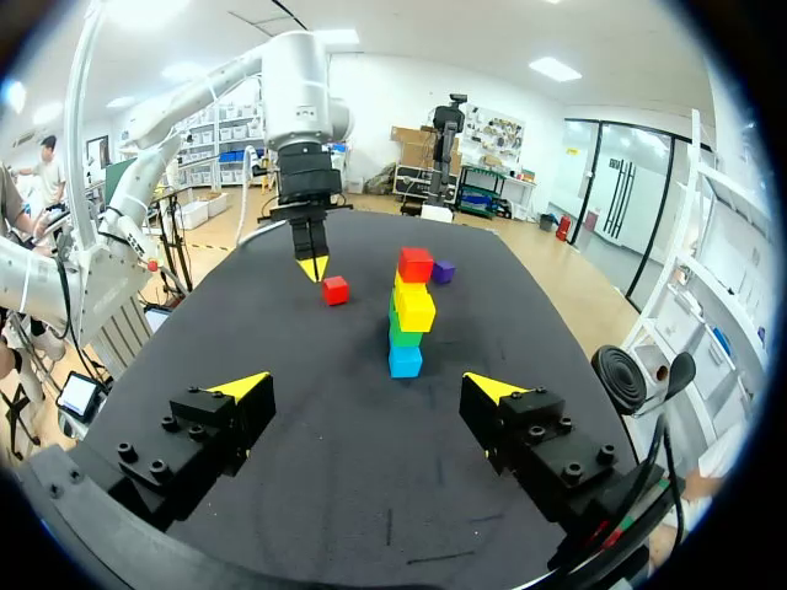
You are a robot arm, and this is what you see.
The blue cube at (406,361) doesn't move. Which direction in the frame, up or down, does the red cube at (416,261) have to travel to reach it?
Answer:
Down
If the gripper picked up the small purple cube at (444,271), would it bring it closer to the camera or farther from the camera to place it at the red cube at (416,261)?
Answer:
Closer
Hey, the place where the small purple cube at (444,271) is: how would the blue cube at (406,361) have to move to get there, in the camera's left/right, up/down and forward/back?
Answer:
Right by 9.0 cm; up by 11.0 cm; forward by 18.8 cm
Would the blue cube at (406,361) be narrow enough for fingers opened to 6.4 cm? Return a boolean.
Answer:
True
